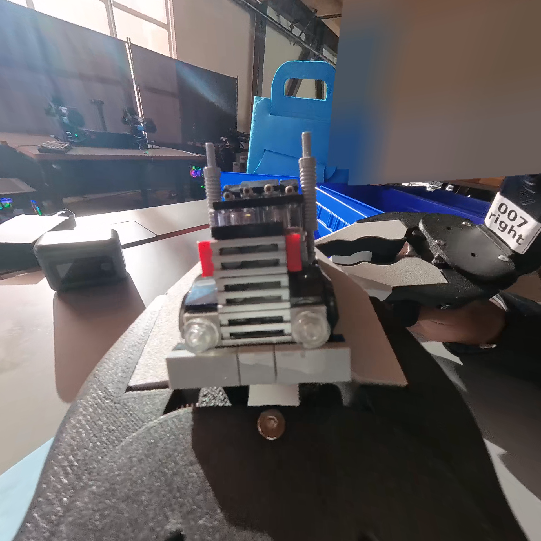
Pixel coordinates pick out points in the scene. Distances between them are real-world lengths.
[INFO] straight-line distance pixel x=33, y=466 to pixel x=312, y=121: 65 centimetres
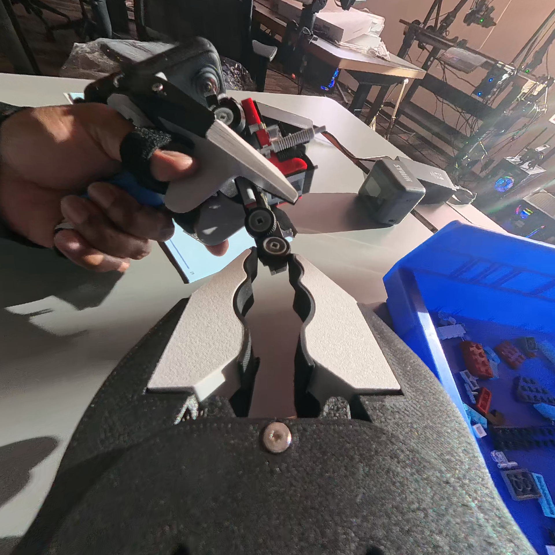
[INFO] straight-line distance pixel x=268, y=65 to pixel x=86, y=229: 458 centimetres
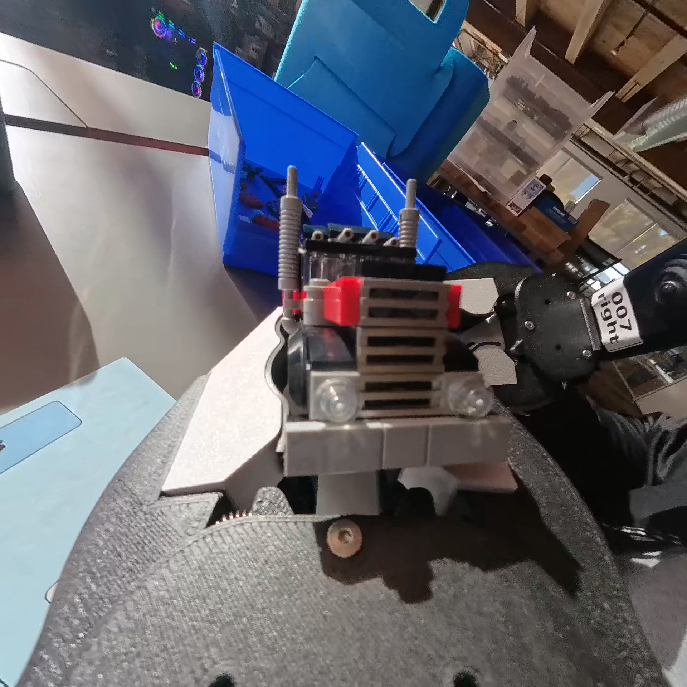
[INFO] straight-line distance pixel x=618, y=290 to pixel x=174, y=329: 27 centimetres
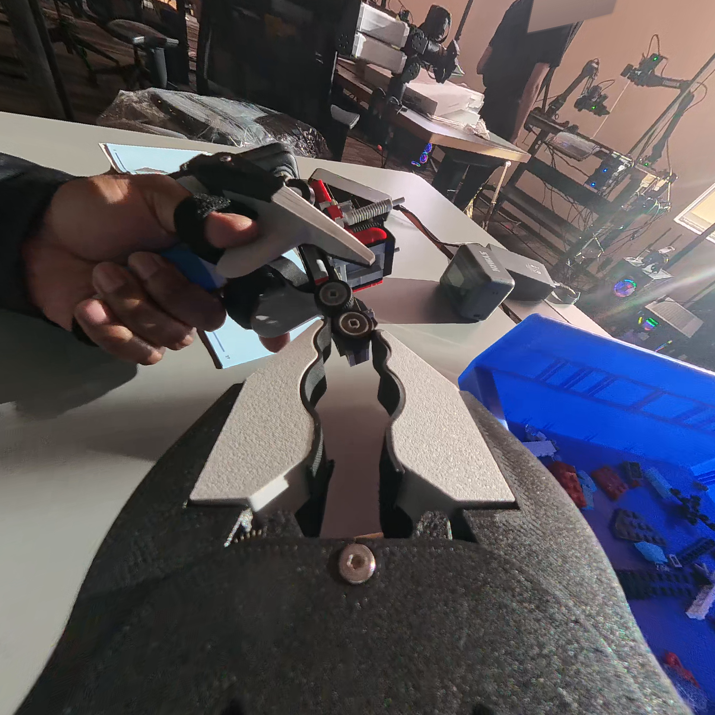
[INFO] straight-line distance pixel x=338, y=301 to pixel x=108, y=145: 43 centimetres
